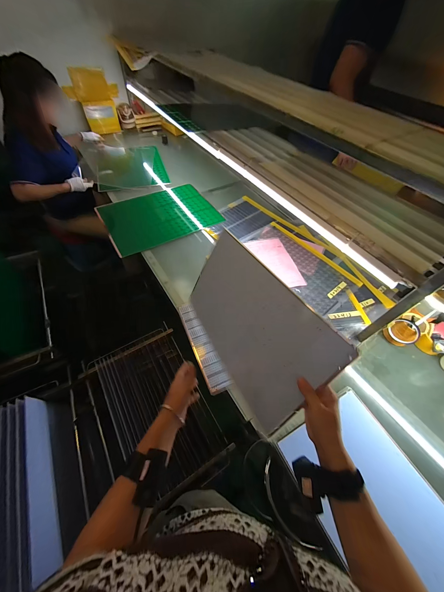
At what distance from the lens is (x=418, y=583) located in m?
0.279

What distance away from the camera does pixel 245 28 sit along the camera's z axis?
140.8 cm

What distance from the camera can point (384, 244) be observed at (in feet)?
2.158

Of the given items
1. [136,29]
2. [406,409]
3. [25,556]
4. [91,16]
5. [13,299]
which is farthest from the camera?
[136,29]

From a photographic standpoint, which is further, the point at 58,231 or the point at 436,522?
the point at 58,231

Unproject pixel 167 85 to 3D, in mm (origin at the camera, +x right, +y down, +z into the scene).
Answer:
(-360, -1405, 1450)

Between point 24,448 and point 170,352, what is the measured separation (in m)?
0.498

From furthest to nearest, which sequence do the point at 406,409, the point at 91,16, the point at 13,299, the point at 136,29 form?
the point at 136,29, the point at 91,16, the point at 13,299, the point at 406,409

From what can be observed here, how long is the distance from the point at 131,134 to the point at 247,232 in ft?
4.653

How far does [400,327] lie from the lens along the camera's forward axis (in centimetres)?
73.9

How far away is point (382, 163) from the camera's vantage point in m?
0.494

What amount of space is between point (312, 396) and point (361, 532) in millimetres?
181

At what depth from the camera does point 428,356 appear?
2.512 feet

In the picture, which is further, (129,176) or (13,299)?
(129,176)

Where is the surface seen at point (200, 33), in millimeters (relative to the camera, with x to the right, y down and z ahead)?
(-141, -1753, 1451)

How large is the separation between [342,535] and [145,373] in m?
0.686

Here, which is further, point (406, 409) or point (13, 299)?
point (13, 299)

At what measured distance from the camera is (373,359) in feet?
2.424

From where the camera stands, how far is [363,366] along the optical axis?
74.7 cm

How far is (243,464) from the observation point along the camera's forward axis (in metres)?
1.049

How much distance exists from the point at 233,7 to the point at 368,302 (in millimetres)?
1958

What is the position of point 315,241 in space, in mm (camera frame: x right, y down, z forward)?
(454, -266, 1058)

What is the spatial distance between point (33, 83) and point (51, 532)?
1643mm
